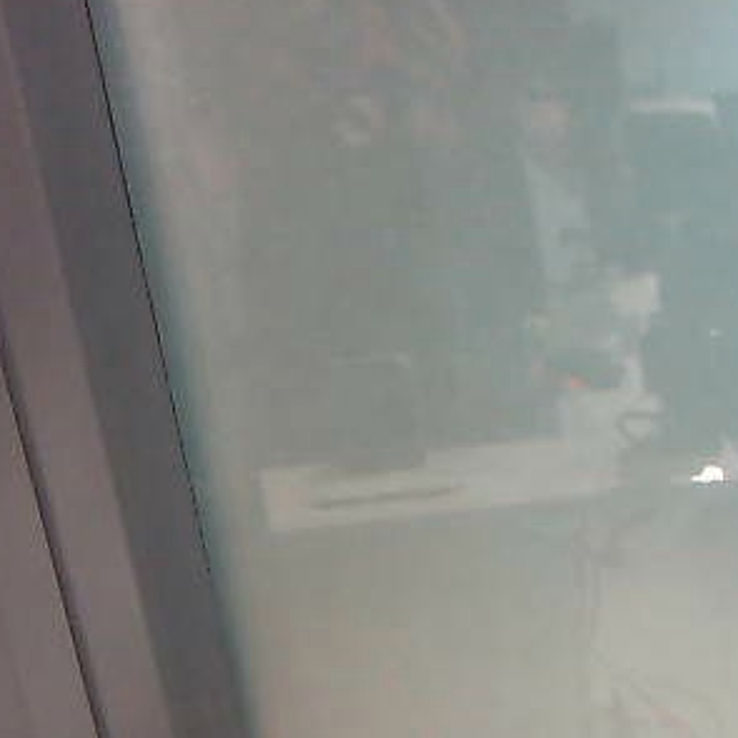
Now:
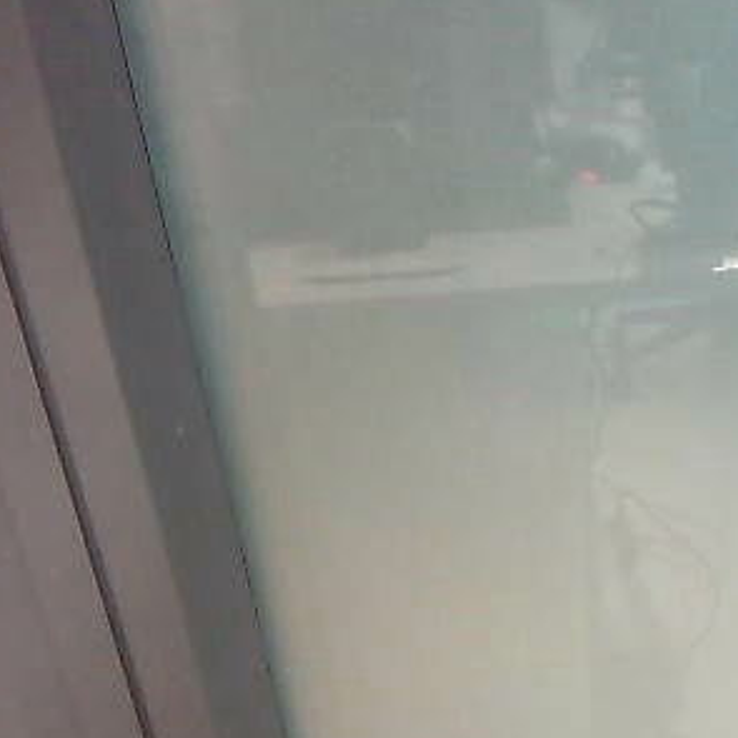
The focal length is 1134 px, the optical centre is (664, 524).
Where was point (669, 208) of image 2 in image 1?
[653, 419]
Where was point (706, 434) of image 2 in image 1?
[694, 622]
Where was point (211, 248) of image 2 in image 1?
[226, 474]
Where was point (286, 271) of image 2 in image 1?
[296, 492]
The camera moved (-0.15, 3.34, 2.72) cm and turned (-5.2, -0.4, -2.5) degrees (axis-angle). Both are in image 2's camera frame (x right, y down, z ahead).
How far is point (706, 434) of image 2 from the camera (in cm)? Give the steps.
In image 1: (694, 622)
Lens distortion: small
With the camera's turn undone = (694, 622) rotated by (5.2, 0.4, 2.5) degrees = (700, 520)
Shift in y = 520 − 434 = 86 px
Pixels from centre = 520 − 524 = -4 px
Depth = (focal length × move down − pixels from centre × move ahead) / shift = (1134 × 3.34 − (-4) × 2.72) / 86 = (3787.56 − (-10.88)) / 86 = 3798.44 / 86 = 44.2 cm
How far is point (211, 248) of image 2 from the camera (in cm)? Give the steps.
In image 1: (226, 474)
Lens distortion: small
With the camera's turn undone = (226, 474) rotated by (5.2, 0.4, 2.5) degrees = (236, 351)
Shift in y = 351 − 248 = 103 px
Pixels from centre = 351 − 524 = -173 px
Depth = (focal length × move down − pixels from centre × move ahead) / shift = (1134 × 3.34 − (-173) × 2.72) / 103 = (3787.56 − (-470.56)) / 103 = 4258.12 / 103 = 41.3 cm
